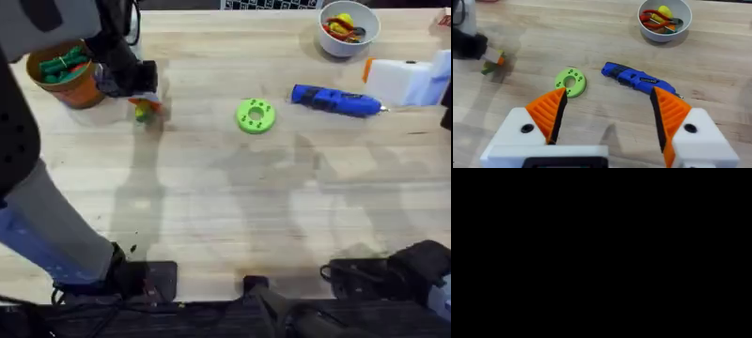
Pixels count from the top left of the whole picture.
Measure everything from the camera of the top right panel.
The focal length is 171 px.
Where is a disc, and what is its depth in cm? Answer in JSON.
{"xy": [570, 82], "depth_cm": 51.2}
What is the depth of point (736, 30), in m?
0.530
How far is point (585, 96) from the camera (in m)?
0.493
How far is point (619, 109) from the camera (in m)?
0.469
